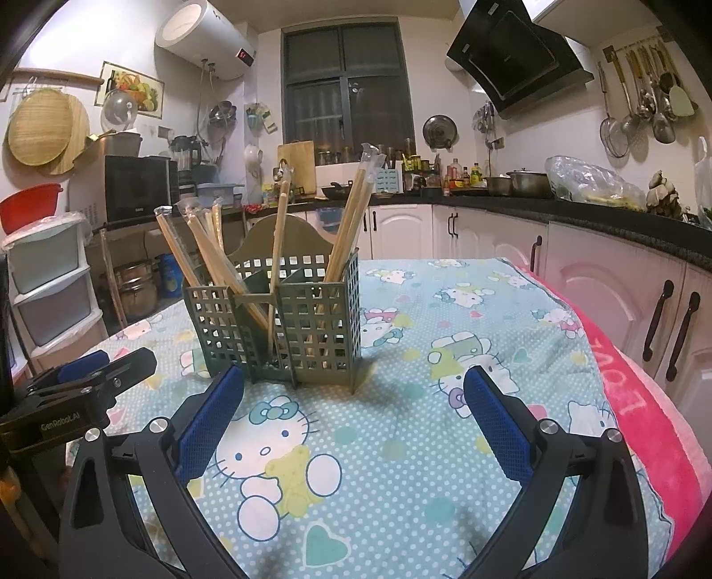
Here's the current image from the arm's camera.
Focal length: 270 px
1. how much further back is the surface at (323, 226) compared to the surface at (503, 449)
162.3 cm
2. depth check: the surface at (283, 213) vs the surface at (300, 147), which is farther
the surface at (300, 147)
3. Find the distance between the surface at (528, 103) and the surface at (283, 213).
159.6 cm
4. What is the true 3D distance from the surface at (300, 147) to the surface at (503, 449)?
238.9 cm
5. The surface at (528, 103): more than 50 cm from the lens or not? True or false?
true
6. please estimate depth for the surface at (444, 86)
178.3 cm
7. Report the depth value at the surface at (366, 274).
61.7 cm
